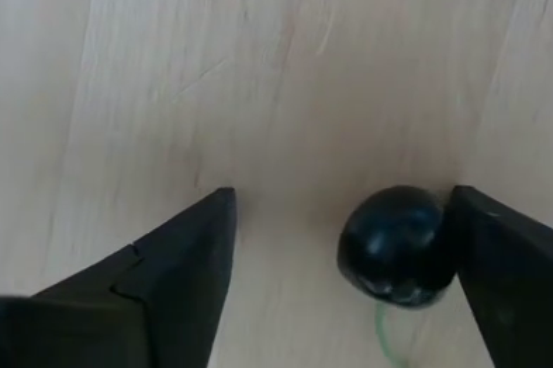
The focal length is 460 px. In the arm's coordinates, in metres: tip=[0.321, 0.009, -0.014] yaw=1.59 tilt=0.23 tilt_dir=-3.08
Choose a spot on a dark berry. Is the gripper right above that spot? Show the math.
Dark berry: at (393, 242)
Spot straight below the gripper: (330, 210)
Error right in the picture: about 0.011 m
Error up in the picture: about -0.001 m
Picture right, in the arm's axes = (cos(yaw), sin(yaw)) = (cos(1.59), sin(1.59)) = (-0.019, 1.000)
Picture up, in the arm's axes = (-sin(yaw), cos(yaw)) = (-1.000, -0.019)
Move = error right * picture right + error up * picture up = 0.011 * (-0.019, 1.000) + (-0.001) * (-1.000, -0.019) = (0.001, 0.011) m
Target = tip + move = (0.321, 0.009) + (0.001, 0.011) = (0.322, 0.020) m
Distance to move = sqrt(0.001^2 + 0.011^2) = 0.011 m
Lined up (within 0.02 m)? 0.011 < 0.02, so yes
